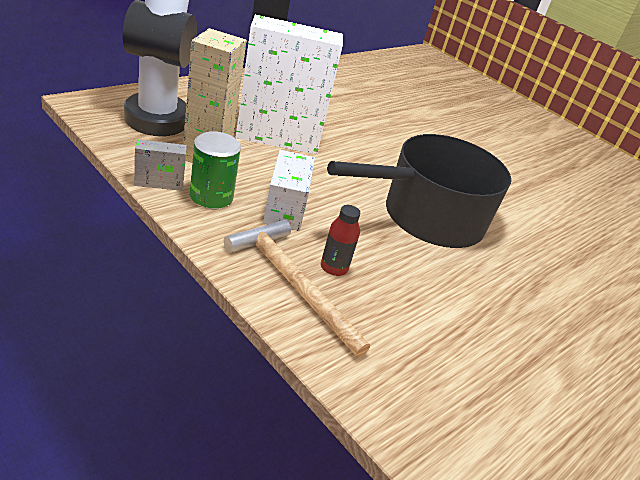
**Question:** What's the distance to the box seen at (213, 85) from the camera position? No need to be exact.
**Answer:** About 40 in.

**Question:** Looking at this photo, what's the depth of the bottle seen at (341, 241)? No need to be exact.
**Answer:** About 36 in.

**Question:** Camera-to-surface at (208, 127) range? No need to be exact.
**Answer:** About 42 in.

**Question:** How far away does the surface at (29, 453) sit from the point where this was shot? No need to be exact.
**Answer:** About 52 in.

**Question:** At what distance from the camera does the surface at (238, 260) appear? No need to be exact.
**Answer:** About 37 in.

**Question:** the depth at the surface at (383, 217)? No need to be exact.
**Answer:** About 43 in.

